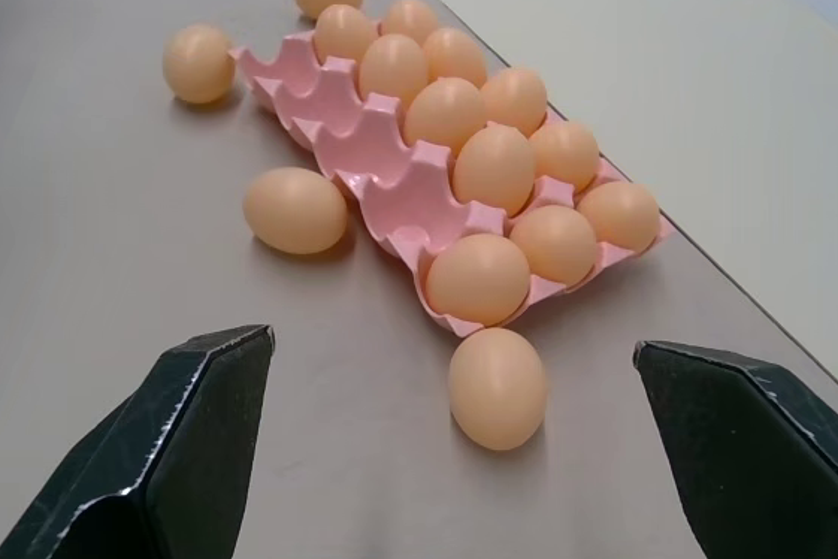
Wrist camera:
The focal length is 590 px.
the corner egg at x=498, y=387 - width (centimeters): 3.7
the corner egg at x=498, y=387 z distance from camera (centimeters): 21.3
